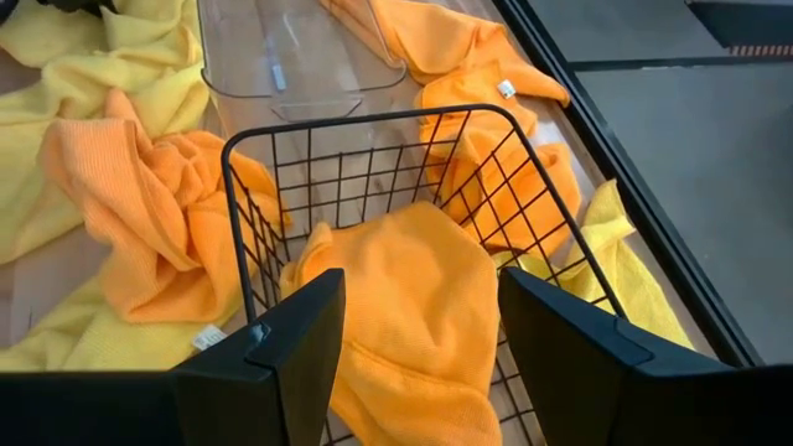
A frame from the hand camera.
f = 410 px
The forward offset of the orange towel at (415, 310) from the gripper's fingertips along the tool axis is 7.1 in.
